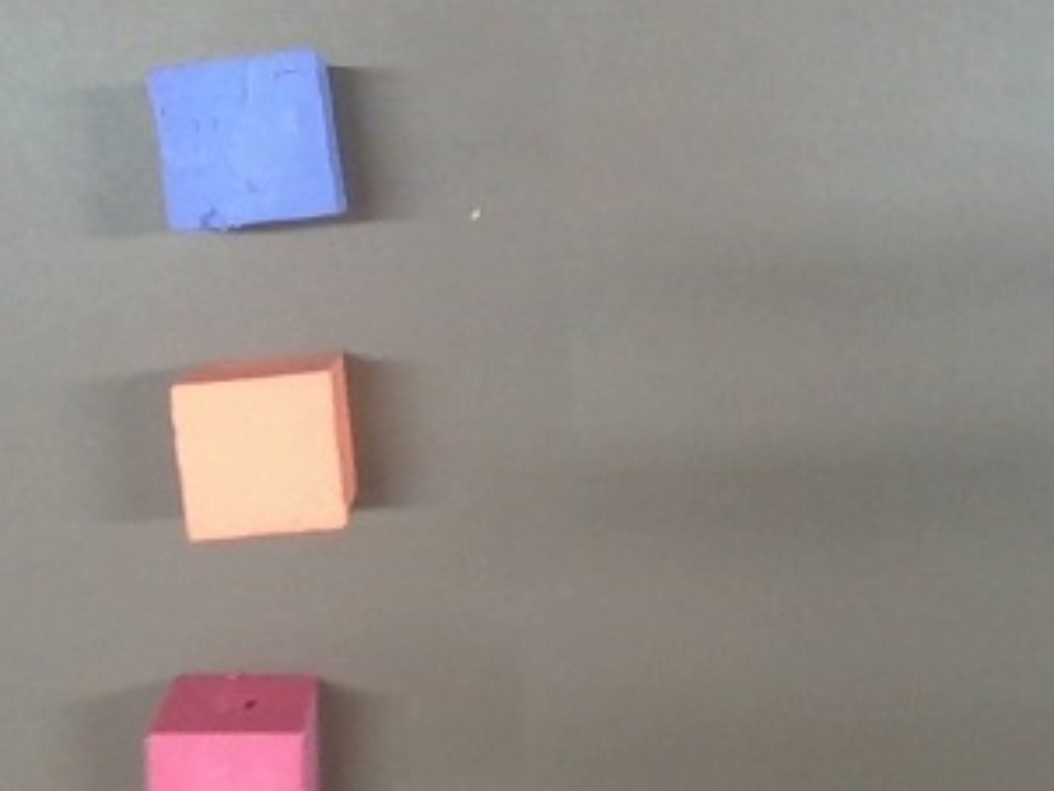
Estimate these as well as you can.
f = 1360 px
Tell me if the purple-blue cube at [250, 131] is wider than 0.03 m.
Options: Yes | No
Yes

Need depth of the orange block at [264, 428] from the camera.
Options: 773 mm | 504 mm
504 mm

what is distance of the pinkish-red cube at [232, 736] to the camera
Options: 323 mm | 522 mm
522 mm

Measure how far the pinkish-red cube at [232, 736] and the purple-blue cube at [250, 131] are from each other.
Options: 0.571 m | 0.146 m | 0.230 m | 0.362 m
0.230 m

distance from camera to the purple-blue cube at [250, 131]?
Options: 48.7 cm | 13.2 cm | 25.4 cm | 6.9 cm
48.7 cm

